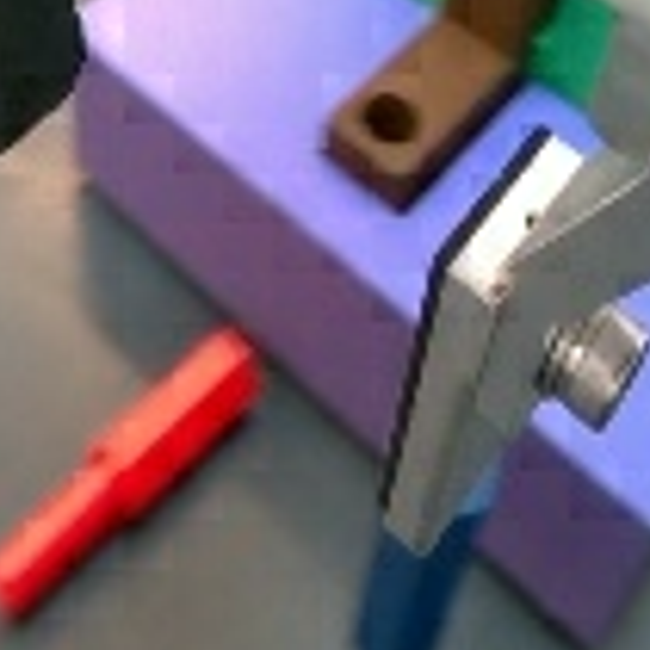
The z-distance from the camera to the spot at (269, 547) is 30 centimetres.
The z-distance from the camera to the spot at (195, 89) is 33 centimetres.
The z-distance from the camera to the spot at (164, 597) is 29 centimetres.
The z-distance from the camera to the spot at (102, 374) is 33 centimetres.
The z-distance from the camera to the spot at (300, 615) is 29 centimetres.
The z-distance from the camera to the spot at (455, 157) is 33 centimetres.
